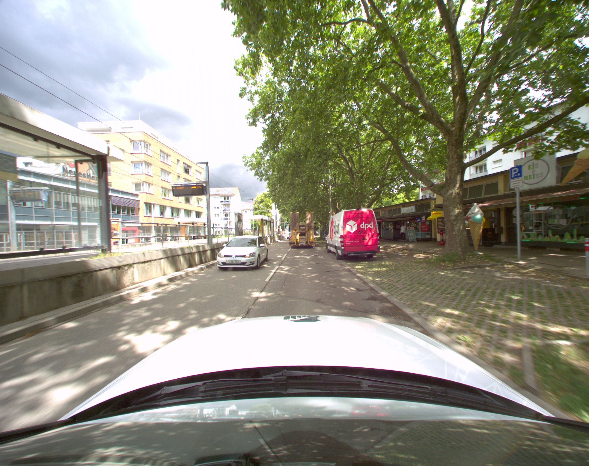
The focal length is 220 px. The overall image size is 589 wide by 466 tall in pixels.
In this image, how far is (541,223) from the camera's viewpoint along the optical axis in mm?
10012

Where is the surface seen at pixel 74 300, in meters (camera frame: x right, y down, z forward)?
(-4.58, 1.38, 4.50)

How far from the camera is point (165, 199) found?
112ft

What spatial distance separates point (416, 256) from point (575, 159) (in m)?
6.92

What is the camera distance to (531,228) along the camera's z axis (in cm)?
1043

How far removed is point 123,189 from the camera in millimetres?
29641

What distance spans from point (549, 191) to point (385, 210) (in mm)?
19083

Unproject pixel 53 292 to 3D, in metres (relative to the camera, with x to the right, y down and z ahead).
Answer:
(-4.59, 1.12, 4.13)

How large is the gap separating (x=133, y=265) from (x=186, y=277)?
5.99 feet

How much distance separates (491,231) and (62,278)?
17280 mm

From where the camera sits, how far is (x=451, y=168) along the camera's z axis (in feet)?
29.9

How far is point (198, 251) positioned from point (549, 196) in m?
13.8

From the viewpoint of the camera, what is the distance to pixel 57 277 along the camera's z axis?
165 inches

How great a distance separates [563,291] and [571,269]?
7.42 feet

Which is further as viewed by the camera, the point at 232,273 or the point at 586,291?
the point at 232,273

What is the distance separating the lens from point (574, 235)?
8728 millimetres

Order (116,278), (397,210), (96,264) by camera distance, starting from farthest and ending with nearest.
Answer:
(397,210), (116,278), (96,264)

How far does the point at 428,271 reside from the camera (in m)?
7.34

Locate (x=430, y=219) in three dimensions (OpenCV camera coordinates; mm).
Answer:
(11892, -1074, 19935)

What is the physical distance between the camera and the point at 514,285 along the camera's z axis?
534 centimetres

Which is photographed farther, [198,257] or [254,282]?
[198,257]

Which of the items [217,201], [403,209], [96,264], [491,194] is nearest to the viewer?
[96,264]
